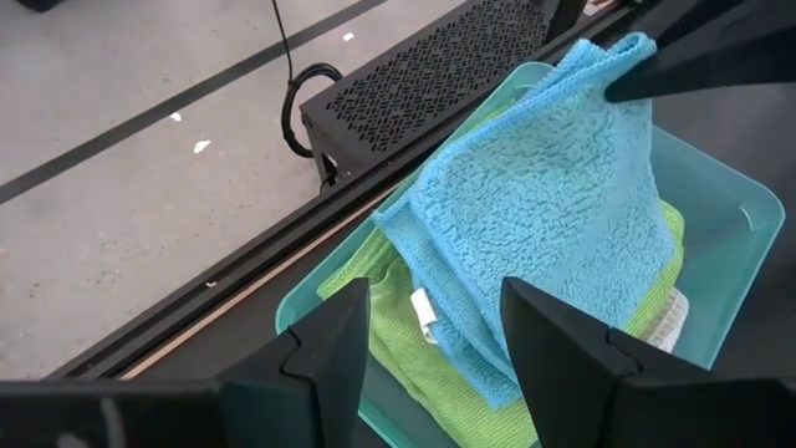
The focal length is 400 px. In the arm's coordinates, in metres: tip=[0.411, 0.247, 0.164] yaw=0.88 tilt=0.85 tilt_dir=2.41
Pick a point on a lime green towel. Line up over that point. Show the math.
Lime green towel: pixel (398, 329)
Going straight down, the gripper lands at: (408, 378)
Offset right in the picture ≈ -0.006 m
Offset up in the picture ≈ 0.025 m
Picture right, in the arm's axes = (cos(yaw), sin(yaw)) = (cos(0.88), sin(0.88)) = (0.637, 0.771)
Picture up, in the arm's axes = (-sin(yaw), cos(yaw)) = (-0.771, 0.637)
Move = offset right × picture right + offset up × picture up = -0.006 × (0.637, 0.771) + 0.025 × (-0.771, 0.637) = (-0.023, 0.011) m
Goal = tip + move = (0.411, 0.247) + (-0.023, 0.011) = (0.388, 0.258) m
Distance to move = √((-0.023)² + 0.011²) = 0.025 m
Already lined up (within 0.02 m)? 0.025 ≥ 0.02, so no
